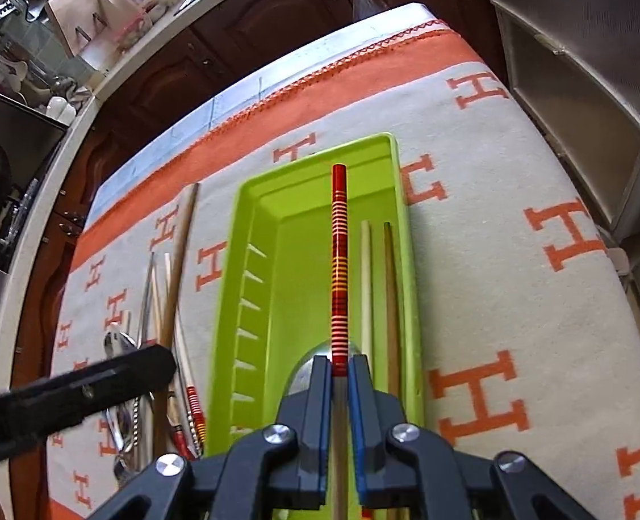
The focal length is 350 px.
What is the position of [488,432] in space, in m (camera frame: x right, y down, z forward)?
(0.085, 0.087, 0.145)

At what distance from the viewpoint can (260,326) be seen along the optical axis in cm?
22.9

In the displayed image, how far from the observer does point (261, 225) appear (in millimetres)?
258

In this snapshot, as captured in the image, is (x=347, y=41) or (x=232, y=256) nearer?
(x=232, y=256)

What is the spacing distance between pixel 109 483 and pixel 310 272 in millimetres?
310

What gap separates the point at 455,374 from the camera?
167 mm

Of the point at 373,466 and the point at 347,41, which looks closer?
the point at 373,466

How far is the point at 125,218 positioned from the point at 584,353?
0.534m

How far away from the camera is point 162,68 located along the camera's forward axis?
76.7 centimetres

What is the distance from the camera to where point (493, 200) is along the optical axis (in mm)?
199

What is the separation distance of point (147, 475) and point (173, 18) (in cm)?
98.2

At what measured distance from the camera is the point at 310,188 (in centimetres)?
24.7

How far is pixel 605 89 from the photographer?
15.33 inches

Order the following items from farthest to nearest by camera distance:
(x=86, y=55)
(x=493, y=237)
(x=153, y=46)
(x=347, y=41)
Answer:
(x=86, y=55) > (x=153, y=46) > (x=347, y=41) > (x=493, y=237)

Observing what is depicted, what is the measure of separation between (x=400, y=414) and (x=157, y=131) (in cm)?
108.9

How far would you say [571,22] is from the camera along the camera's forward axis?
397mm

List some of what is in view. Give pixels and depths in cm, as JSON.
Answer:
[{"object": "red striped chopstick", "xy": [338, 247], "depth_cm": 13.8}]

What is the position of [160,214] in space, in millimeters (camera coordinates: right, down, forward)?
(-195, -57, 391)
